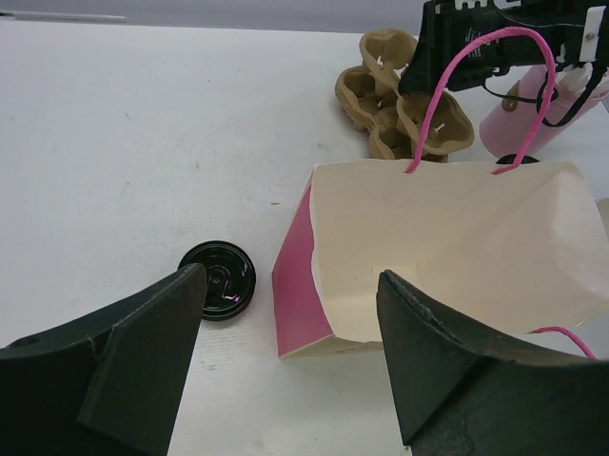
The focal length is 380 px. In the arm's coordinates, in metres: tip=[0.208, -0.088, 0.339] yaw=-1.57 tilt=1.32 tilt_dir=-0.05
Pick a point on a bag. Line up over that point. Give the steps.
Bag: at (506, 244)
Spot straight below the gripper: (249, 360)
Gap right in the picture ≈ 0.228 m
Gap up in the picture ≈ 0.094 m
Picture right, in the arm's axes = (cos(yaw), sin(yaw)) = (cos(-1.57), sin(-1.57)) = (0.001, -1.000)
Picture up, in the arm's axes = (-sin(yaw), cos(yaw)) = (1.000, 0.001)
Move = gap right · picture right + gap up · picture up = 0.228 · (0.001, -1.000) + 0.094 · (1.000, 0.001) = (0.094, -0.228) m
New position = tip + move = (0.208, -0.088) + (0.094, -0.228) = (0.302, -0.316) m
Length of the move = √(0.094² + (-0.228)²) = 0.247 m
Lined up to begin with (within 0.02 m)? 0.247 ≥ 0.02, so no
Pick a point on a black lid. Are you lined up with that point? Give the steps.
Black lid: at (229, 266)
Spot straight below the gripper: (249, 360)
Gap right in the picture ≈ -0.033 m
Gap up in the picture ≈ 0.103 m
Picture right, in the arm's axes = (cos(yaw), sin(yaw)) = (cos(-1.57), sin(-1.57)) = (0.001, -1.000)
Picture up, in the arm's axes = (-sin(yaw), cos(yaw)) = (1.000, 0.001)
Move = gap right · picture right + gap up · picture up = -0.033 · (0.001, -1.000) + 0.103 · (1.000, 0.001) = (0.103, 0.033) m
New position = tip + move = (0.208, -0.088) + (0.103, 0.033) = (0.311, -0.055) m
Length of the move = √(0.103² + 0.033²) = 0.108 m
Lined up (within 0.02 m)? 0.108 ≥ 0.02, so no
